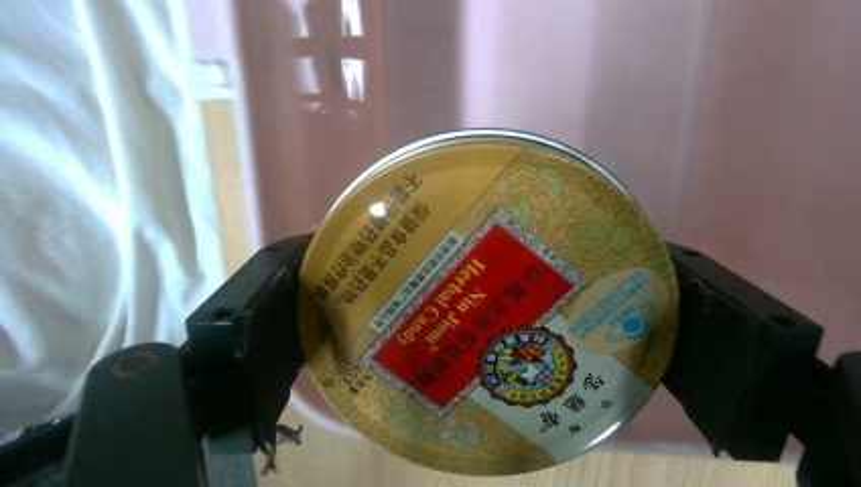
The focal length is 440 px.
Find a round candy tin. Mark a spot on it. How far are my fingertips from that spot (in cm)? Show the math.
Where the fingertips would meet: at (464, 277), depth ≈ 11.2 cm
Round candy tin: at (492, 291), depth ≈ 7.8 cm
Forward = object depth − fingertip depth = 7.8 − 11.2 = -3.4 cm
Right of the fingertips ≈ 0.2 cm
Down from the fingertips ≈ 0.0 cm
Distance = √(forward² + right² + down²) = √((-3.4)² + 0.2² + 0.0²) = 3.4 cm
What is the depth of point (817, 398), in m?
0.064
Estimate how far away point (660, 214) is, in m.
0.212
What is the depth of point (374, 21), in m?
0.201
